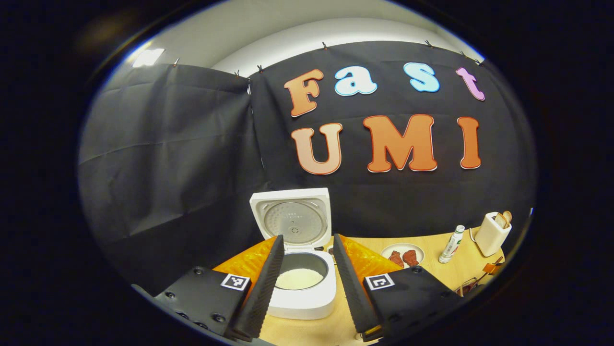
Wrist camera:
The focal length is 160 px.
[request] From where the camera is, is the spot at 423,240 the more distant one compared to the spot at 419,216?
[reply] no
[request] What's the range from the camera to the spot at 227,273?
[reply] Estimated at 72 mm.
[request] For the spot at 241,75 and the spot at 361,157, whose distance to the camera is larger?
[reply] Farther: the spot at 241,75
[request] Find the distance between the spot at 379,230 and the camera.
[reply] Maybe 749 mm.
